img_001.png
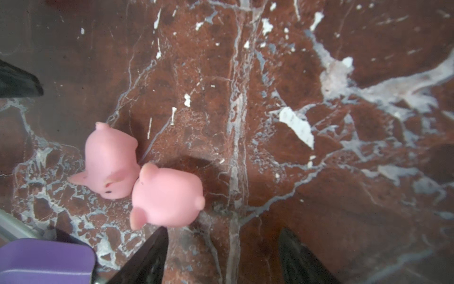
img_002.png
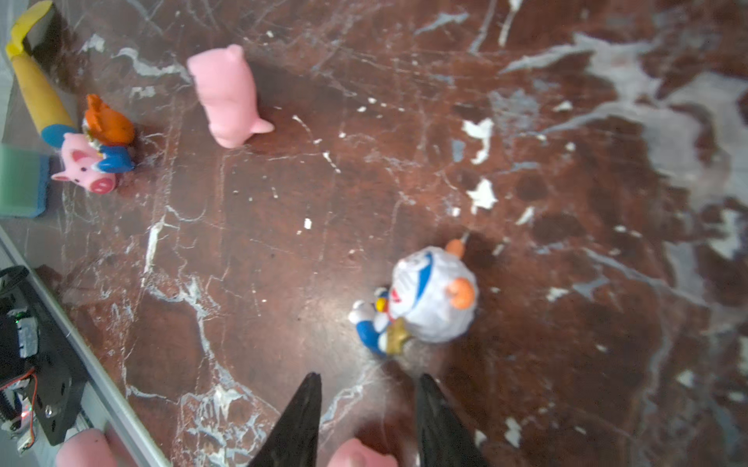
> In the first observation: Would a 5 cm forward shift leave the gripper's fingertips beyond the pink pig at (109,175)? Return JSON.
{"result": true}
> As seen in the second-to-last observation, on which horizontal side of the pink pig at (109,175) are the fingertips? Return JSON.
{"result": "right"}
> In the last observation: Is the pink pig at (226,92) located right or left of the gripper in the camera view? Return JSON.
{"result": "left"}
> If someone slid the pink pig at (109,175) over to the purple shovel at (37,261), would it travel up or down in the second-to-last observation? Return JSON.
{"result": "down"}
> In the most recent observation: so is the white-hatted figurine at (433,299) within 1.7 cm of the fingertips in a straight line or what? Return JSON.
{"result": false}
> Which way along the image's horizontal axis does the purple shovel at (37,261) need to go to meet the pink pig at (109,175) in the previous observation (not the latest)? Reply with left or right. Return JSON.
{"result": "right"}
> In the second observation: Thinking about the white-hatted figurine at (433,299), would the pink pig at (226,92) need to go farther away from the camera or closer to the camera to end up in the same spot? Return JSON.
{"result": "closer"}
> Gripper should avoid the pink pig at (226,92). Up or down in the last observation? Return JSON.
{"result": "down"}
